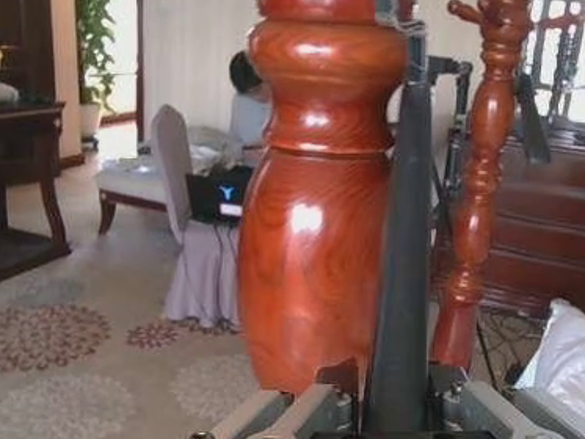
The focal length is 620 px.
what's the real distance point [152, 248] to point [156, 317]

Around 0.84 meters, point to point.

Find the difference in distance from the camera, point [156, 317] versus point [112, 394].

Depth difference is 0.56 meters.

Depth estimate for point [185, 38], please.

About 3.99 meters from the camera.

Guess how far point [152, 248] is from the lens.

Approximately 3.56 meters.

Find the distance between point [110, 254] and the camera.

The camera is 3.45 meters from point [110, 254].

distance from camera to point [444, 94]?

3.39 meters from the camera.

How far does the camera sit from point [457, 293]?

1.23 meters or so.

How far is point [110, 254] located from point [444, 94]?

Best guess: 2.03 meters.

